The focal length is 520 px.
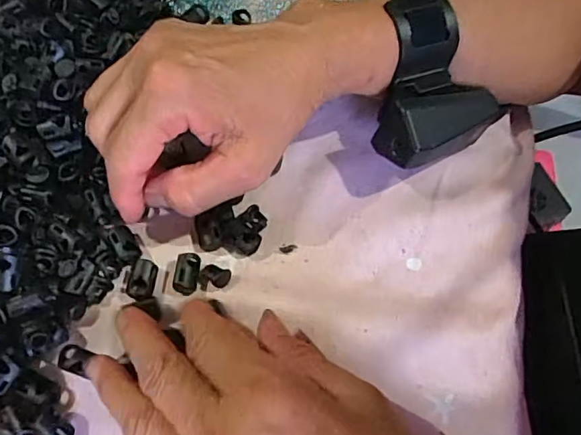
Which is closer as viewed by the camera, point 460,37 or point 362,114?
point 460,37

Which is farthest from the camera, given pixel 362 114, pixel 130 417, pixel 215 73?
pixel 362 114

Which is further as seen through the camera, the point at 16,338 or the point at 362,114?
the point at 362,114

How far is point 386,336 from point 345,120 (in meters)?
0.136

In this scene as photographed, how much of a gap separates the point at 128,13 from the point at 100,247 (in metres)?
0.158

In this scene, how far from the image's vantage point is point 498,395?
26.4 centimetres

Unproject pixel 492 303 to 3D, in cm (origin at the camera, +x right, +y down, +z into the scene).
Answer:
(10.6, 4.5, 28.3)

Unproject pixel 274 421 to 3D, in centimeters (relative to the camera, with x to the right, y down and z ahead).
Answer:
(-0.6, 7.0, 18.0)

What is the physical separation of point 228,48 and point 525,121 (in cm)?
20.6

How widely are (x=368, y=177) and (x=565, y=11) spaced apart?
14.5 cm

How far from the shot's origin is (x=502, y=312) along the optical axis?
0.921ft

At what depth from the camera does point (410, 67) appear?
28.9 cm

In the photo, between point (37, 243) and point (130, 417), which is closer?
point (130, 417)

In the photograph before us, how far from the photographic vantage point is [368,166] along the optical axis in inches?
12.42

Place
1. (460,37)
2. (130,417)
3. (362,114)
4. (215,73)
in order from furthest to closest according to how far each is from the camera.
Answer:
(362,114), (460,37), (215,73), (130,417)

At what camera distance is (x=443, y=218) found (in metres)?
0.302

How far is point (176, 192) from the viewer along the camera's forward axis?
0.250m

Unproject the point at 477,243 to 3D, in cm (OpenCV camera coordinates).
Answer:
(10.2, 1.4, 29.6)

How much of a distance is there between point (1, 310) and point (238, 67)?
0.528 feet

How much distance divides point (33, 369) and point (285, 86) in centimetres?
18.2

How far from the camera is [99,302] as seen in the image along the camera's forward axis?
26.8 centimetres

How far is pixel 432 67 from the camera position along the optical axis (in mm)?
294

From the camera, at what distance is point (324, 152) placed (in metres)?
0.319
